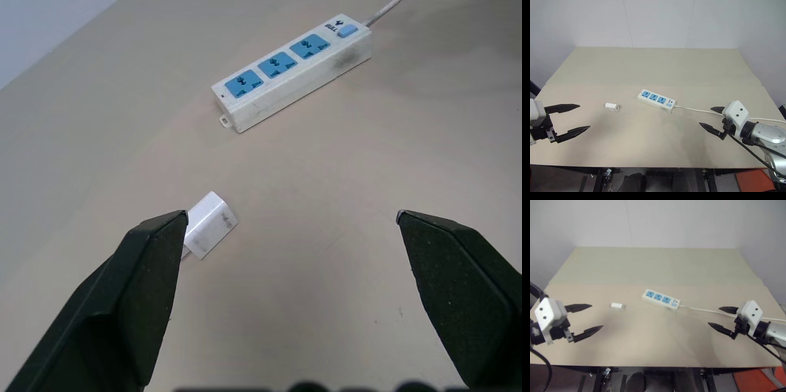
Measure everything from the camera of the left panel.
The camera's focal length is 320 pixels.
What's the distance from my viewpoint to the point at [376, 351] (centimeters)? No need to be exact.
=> 20 centimeters from the camera.
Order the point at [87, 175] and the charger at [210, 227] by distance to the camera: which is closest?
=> Closer: the charger at [210, 227]
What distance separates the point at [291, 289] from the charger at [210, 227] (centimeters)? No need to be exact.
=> Roughly 8 centimeters in a straight line.
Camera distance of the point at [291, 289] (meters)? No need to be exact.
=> Looks like 0.23 meters.
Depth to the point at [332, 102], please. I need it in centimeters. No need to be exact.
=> About 32 centimeters from the camera.
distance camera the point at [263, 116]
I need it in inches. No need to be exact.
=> 13 inches, roughly.
